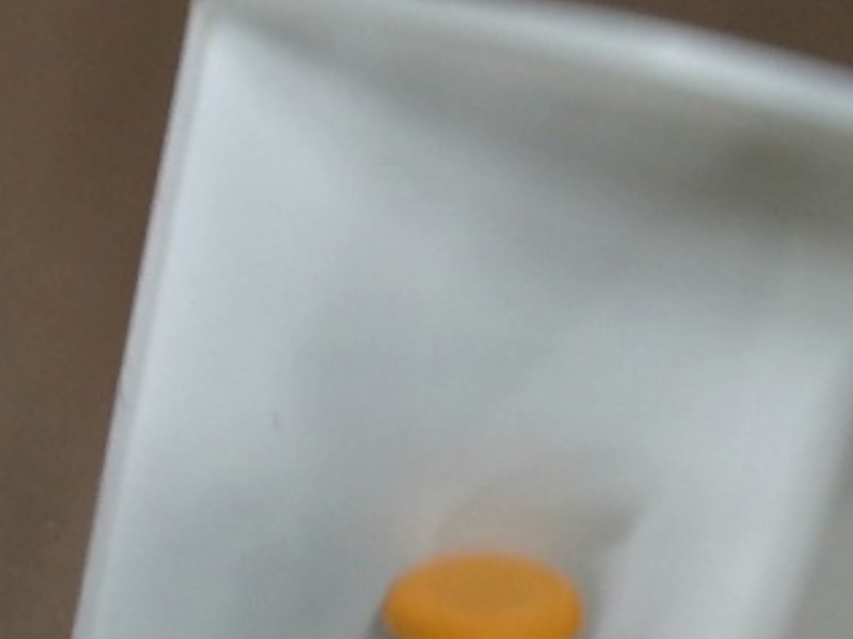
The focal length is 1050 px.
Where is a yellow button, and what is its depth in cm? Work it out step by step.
Position in the image: (494, 615)
Opposite edges: (383, 614), (580, 614)
Span in pixels = 580 - 383 = 197 px
True span ≈ 4.3 cm
Depth = focal length · true span / span in pixels = 1050 · 4.3 / 197 = 22.9 cm
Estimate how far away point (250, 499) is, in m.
0.225
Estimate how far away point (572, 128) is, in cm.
18.5
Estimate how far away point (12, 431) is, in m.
0.435
